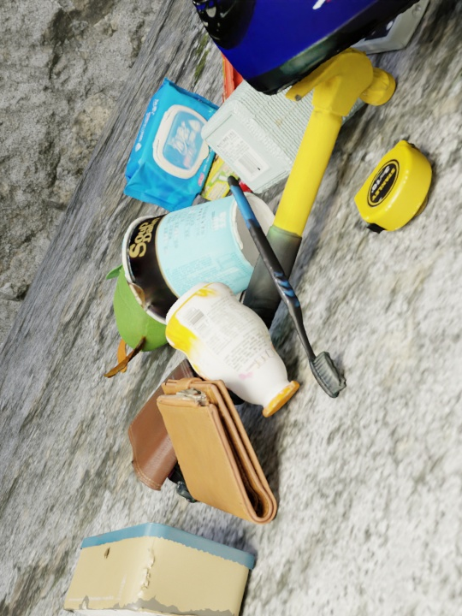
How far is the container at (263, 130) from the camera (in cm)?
68.2
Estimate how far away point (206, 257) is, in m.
0.67
